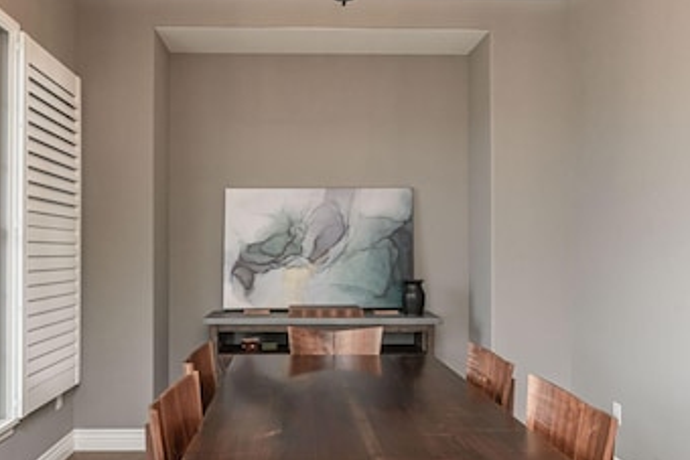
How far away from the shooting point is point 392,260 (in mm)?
4462

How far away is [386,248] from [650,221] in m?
1.79

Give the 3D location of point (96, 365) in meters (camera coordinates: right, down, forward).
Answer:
(-1.54, 0.84, 3.87)

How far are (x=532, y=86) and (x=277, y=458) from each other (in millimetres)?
3313

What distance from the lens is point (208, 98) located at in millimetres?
4555

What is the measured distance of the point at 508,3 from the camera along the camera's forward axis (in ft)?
13.6

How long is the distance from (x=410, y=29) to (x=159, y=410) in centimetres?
320

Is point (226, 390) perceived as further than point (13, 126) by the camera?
No

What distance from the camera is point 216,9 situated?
4038 mm

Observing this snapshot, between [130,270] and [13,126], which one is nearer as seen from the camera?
[13,126]

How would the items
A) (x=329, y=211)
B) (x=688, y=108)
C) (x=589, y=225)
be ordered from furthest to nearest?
1. (x=329, y=211)
2. (x=589, y=225)
3. (x=688, y=108)

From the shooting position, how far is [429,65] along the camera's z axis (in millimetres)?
4642

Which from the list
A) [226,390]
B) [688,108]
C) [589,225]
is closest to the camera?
[226,390]

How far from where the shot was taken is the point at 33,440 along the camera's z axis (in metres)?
3.27

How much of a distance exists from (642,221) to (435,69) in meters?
1.97

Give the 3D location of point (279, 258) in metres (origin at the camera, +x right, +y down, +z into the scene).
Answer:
(-0.46, 0.21, 4.43)

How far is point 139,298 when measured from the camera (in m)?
3.90

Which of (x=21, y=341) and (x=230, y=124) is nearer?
(x=21, y=341)

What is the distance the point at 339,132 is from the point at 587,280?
76.3 inches

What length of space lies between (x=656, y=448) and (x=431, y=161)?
238 cm

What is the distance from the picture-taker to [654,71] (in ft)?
10.3

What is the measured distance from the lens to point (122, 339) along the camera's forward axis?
389 centimetres

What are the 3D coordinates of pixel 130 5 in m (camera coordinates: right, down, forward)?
(-1.32, -1.37, 4.03)
